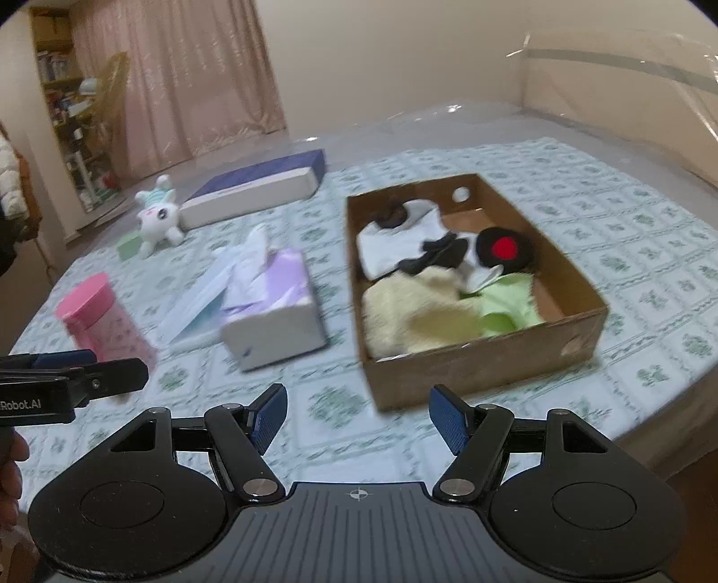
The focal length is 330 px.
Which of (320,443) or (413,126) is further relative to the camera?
(413,126)

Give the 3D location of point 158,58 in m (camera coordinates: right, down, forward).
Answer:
(-1.321, -1.682, 1.485)

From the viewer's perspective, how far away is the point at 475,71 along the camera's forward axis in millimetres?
1252

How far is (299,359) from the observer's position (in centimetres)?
34.1

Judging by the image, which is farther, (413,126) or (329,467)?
(413,126)

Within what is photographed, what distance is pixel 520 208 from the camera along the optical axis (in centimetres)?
50.6

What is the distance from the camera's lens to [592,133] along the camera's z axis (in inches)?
34.33

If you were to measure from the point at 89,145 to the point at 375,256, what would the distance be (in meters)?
2.456

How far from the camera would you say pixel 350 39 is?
112.6 cm

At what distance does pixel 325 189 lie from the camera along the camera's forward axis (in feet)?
2.360

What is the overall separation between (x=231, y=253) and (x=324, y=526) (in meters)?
0.507

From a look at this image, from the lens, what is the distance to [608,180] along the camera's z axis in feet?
1.850

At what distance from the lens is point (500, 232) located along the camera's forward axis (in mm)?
369

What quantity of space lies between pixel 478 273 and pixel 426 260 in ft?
0.260

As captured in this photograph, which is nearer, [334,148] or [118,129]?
[334,148]

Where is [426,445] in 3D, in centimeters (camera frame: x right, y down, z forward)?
(5.5, 10.6, 24.4)

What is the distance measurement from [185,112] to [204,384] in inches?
87.60
